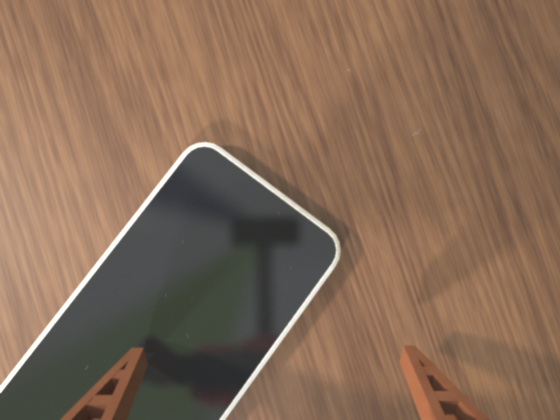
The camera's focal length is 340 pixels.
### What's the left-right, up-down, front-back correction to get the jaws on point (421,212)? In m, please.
0.063 m right / 0.038 m up / 0.040 m forward.

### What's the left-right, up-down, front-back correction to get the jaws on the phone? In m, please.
0.035 m left / 0.015 m up / 0.014 m forward.

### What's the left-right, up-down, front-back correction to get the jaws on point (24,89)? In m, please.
0.102 m left / 0.085 m up / 0.062 m forward.

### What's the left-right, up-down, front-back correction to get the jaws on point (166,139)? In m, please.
0.044 m left / 0.066 m up / 0.053 m forward.

